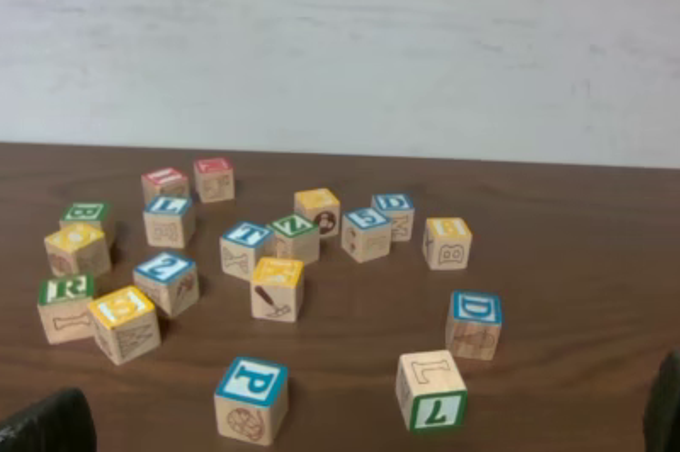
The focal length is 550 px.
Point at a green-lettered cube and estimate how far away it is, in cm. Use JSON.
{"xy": [430, 388], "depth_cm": 28.6}
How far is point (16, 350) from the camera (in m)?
0.33
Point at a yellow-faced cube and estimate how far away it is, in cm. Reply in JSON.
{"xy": [124, 311], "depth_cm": 32.0}
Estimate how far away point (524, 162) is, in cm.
64.1
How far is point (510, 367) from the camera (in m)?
0.35
